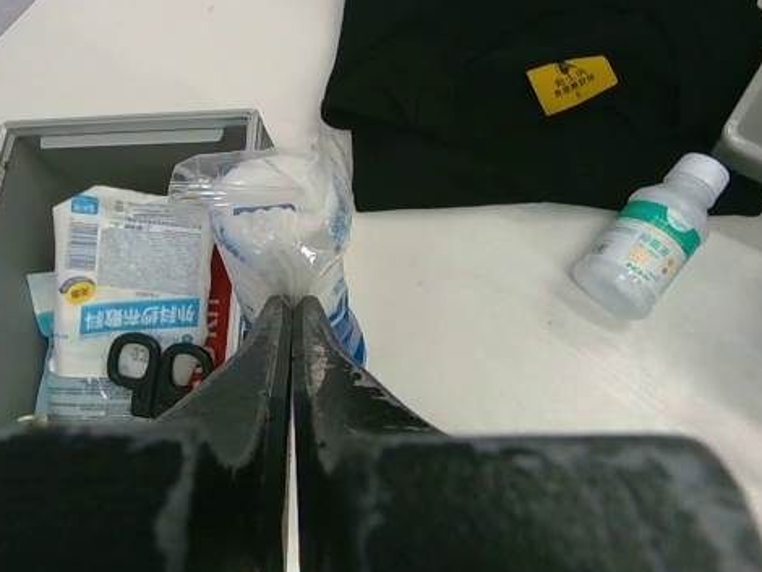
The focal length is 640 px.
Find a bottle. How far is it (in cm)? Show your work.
Location: (636, 260)
Edges: (602, 303), (715, 161)
Apparent span = √((715 − 602)² + (303 − 161)²) = 181 px
Real span ≈ 10.5 cm
Distance = focal length × real span ÷ apparent span = 640 × 10.5 ÷ 181 = 37.1 cm
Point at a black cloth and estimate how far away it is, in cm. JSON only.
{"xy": [459, 5], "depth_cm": 44.4}
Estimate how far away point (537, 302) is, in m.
0.388
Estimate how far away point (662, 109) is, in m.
0.392
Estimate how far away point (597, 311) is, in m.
0.380
